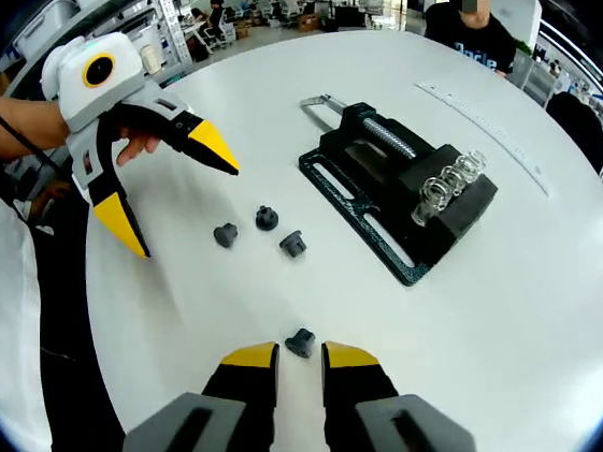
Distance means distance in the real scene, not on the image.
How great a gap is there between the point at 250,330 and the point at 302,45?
2.077ft

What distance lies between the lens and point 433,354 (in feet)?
0.40

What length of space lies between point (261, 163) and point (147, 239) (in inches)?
5.56

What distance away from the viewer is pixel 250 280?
0.16m

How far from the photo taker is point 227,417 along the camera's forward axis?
4.8 cm

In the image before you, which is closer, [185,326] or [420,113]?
[185,326]

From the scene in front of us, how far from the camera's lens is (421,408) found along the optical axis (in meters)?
0.04

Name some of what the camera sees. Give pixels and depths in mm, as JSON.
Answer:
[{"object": "vials", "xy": [449, 180], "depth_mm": 132}, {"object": "lone stopper", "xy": [300, 341], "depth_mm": 126}]

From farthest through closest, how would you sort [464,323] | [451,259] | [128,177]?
[128,177] > [451,259] > [464,323]

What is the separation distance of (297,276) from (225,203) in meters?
0.10

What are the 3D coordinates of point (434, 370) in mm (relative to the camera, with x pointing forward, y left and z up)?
(114, -94, -99)

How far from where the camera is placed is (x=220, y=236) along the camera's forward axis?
0.17 metres

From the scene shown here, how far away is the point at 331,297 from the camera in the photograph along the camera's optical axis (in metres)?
0.15

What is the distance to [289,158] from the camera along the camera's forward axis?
224 millimetres

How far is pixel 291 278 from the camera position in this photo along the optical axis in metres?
0.16

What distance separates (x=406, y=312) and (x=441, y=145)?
0.20m

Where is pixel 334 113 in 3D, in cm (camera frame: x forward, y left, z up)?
(26.1, -4.2, 14.3)

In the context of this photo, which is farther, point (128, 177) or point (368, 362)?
point (128, 177)
